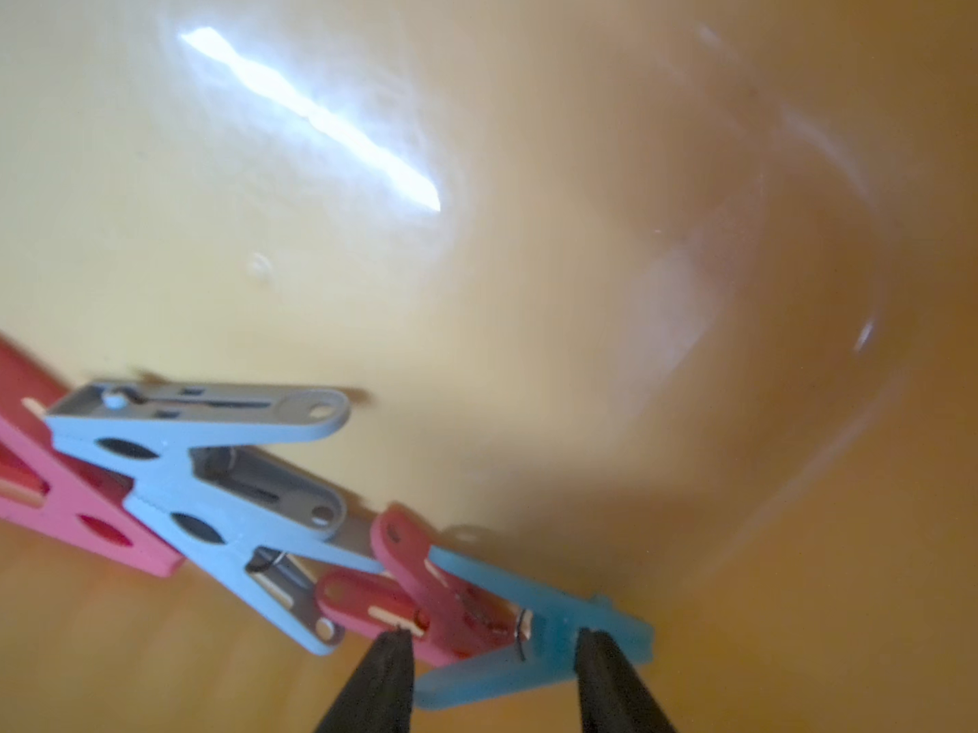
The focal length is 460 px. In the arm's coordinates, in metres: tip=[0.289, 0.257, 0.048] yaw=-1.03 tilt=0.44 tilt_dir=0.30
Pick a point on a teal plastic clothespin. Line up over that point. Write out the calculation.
Teal plastic clothespin: at (531, 665)
Spot straight below the gripper: (484, 607)
Offset right in the picture ≈ 0.010 m
Offset up in the picture ≈ -0.010 m
Picture right, in the arm's axes = (cos(yaw), sin(yaw)) = (cos(-1.03), sin(-1.03)) = (0.515, -0.857)
Picture up, in the arm's axes = (-sin(yaw), cos(yaw)) = (0.857, 0.515)
Move = offset right * picture right + offset up * picture up = 0.010 * (0.515, -0.857) + (-0.010) * (0.857, 0.515) = (-0.003, -0.014) m
New position = tip + move = (0.289, 0.257) + (-0.003, -0.014) = (0.286, 0.243) m
Distance to move = sqrt((-0.003)^2 + (-0.014)^2) = 0.014 m
Lined up before moving (within 0.02 m)? 0.014 < 0.02, so yes
